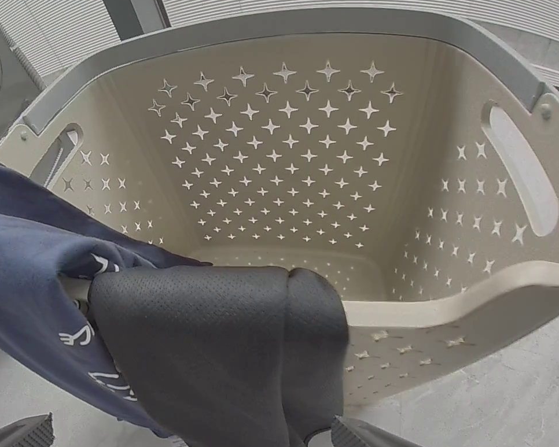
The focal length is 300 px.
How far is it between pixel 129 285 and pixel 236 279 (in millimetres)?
44

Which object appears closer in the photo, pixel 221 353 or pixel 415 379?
pixel 221 353

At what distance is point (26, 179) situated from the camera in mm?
177

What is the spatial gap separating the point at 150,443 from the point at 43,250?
1.226ft

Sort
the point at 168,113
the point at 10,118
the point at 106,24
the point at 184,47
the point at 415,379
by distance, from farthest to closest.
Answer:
the point at 106,24, the point at 10,118, the point at 168,113, the point at 184,47, the point at 415,379

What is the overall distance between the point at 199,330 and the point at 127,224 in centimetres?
27.6

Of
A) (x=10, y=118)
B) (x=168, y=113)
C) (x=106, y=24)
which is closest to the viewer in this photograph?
(x=168, y=113)

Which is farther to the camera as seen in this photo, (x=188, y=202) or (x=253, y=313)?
(x=188, y=202)

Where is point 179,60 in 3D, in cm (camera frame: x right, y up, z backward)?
(-8.8, 16.4, -27.0)

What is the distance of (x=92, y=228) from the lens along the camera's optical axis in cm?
24.2

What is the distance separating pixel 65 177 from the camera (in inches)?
9.26

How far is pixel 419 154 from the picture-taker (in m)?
0.315

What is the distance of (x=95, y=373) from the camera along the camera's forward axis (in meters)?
0.129

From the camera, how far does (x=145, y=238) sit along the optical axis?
370mm

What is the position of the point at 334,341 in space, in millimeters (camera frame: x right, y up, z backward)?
(22, -43, -111)

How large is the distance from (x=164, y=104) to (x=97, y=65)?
8.3 cm

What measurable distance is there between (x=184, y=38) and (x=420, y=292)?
351mm

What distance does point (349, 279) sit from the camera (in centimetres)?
46.6

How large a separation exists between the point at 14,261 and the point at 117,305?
0.048 meters

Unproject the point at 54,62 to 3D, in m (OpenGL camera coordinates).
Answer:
(-0.688, 0.574, -0.758)

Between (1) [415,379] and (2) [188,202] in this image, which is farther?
(2) [188,202]

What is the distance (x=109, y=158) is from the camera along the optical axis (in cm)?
29.6

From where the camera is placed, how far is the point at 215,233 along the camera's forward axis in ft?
1.582
